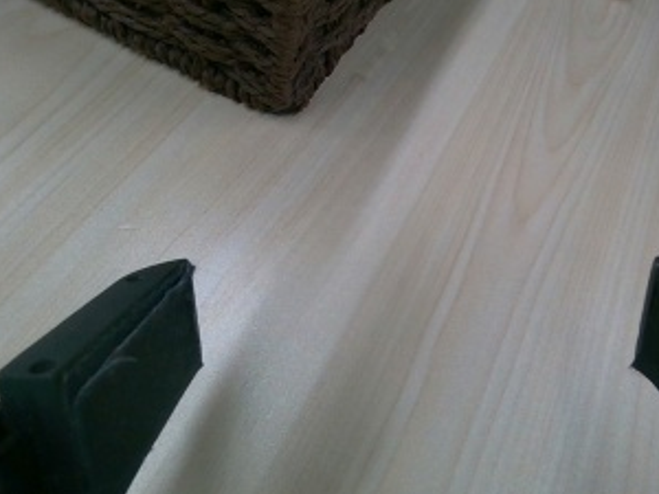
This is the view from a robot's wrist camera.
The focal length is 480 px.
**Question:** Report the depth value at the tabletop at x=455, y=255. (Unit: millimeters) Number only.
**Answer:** 158

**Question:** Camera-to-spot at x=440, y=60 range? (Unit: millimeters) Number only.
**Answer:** 197

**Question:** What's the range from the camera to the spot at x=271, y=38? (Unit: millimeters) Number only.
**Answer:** 142

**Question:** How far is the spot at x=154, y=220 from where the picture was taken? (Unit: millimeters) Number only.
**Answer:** 148

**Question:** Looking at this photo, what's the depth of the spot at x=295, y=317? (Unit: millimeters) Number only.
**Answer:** 141

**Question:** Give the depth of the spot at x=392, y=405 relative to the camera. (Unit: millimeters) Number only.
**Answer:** 134

